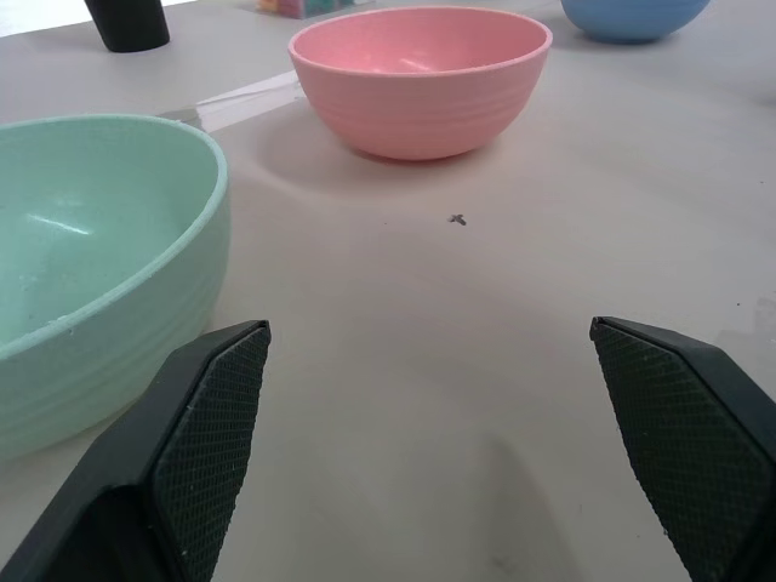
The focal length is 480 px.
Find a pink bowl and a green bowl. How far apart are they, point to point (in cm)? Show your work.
Pink bowl: pixel (410, 84), depth ≈ 20.5 cm
Green bowl: pixel (114, 203), depth ≈ 19.9 cm
Gap across the image ≈ 13.4 cm
Depth gap = 20.5 − 19.9 = 0.6 cm
Straight-line distance = √(gap across the image² + depth gap²) = √(13.4² + 0.6²) = 13.4 cm
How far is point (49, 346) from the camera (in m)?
0.095
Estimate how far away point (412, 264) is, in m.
0.194
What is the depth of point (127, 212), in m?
0.198
